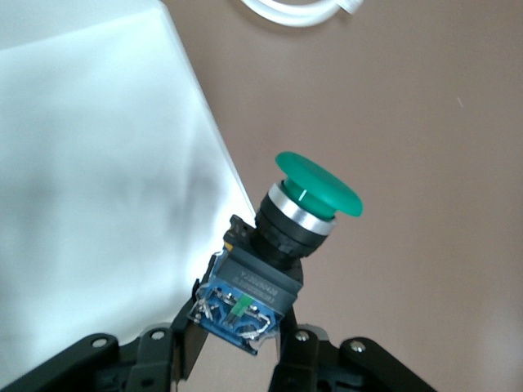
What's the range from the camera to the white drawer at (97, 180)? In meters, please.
Roughly 0.301 meters
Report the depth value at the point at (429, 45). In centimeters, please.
Roughly 42.3 centimeters
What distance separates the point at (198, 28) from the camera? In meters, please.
Roughly 0.352 meters
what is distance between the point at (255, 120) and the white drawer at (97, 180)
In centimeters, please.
Roughly 17.9 centimeters
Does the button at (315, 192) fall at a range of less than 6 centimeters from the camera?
Nope
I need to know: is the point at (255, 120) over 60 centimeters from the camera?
Nope
